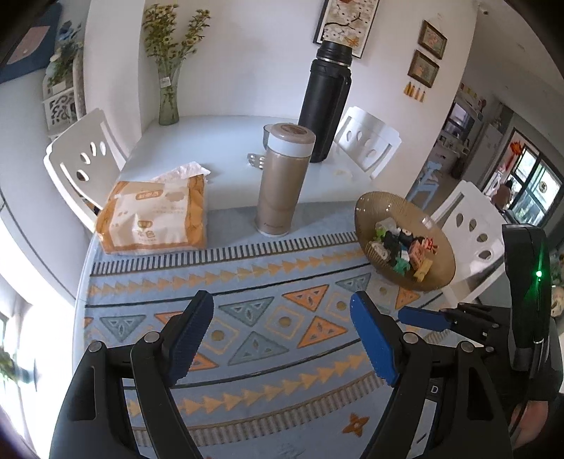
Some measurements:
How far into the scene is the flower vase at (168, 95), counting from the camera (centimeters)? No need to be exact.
~65 centimeters
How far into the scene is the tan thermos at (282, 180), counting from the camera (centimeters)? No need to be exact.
~32 centimeters
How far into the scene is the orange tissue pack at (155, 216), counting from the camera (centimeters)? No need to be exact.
~30 centimeters
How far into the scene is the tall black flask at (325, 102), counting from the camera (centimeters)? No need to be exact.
~50 centimeters
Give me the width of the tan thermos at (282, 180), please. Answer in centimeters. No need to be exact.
~7 centimeters
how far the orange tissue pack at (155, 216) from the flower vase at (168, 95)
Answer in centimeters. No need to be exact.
~69 centimeters
